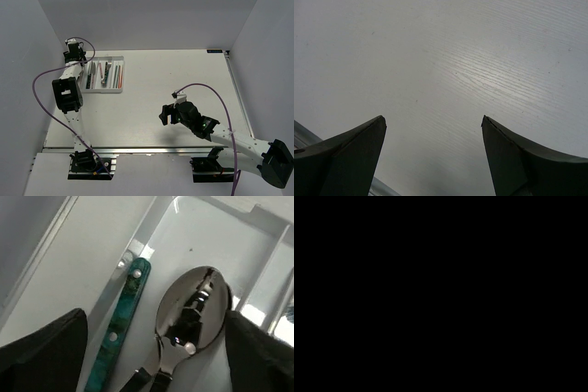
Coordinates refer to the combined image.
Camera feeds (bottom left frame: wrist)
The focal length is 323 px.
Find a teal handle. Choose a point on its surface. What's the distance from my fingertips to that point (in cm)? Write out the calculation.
Where the fingertips would meet: pixel (154, 317), depth ≈ 14.9 cm
Teal handle: pixel (119, 330), depth ≈ 21.9 cm
Ahead = object depth - fingertip depth = 21.9 - 14.9 = 7.0 cm
Right of the fingertips ≈ -2.6 cm
Down from the fingertips ≈ 1.7 cm
Total distance = √(ahead² + right² + down²) = √(7.0² + (-2.6)² + 1.7²) = 7.7 cm
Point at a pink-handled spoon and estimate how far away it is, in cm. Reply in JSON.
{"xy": [193, 306], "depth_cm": 19.7}
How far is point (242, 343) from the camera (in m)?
0.112
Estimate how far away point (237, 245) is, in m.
0.226
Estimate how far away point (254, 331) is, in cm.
11.1
